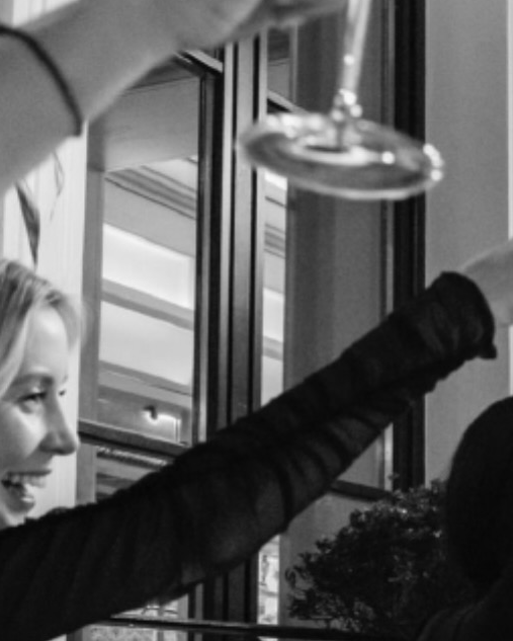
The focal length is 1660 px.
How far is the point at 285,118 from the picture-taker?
86cm

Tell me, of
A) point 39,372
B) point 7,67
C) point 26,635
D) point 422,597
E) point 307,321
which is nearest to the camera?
point 7,67

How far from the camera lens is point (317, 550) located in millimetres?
3507

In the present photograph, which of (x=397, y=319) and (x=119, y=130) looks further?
(x=119, y=130)

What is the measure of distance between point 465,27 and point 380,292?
0.77 meters

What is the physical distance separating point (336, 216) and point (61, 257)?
4.99 ft

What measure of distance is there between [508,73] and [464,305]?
314 centimetres

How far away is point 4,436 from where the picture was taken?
1422 millimetres

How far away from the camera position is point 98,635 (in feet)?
9.59

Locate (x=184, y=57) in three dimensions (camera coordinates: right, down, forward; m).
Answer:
(-0.15, -0.54, 3.42)

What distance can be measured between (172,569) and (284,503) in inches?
3.7

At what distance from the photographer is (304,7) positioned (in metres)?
0.57

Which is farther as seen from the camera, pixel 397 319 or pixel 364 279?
pixel 364 279

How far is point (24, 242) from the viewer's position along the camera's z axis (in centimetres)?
248

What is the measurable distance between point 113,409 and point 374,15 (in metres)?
1.61

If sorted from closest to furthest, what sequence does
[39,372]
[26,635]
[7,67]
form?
[7,67], [26,635], [39,372]

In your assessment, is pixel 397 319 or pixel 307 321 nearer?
pixel 397 319

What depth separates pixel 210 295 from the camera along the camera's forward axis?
3370 millimetres

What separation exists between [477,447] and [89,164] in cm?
126

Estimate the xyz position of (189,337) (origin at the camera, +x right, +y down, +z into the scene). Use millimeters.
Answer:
(-135, 35, 3343)

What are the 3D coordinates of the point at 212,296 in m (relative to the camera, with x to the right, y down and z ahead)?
(-0.09, -0.05, 3.37)

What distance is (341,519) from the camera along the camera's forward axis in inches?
149

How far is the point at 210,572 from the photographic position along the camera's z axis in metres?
1.21
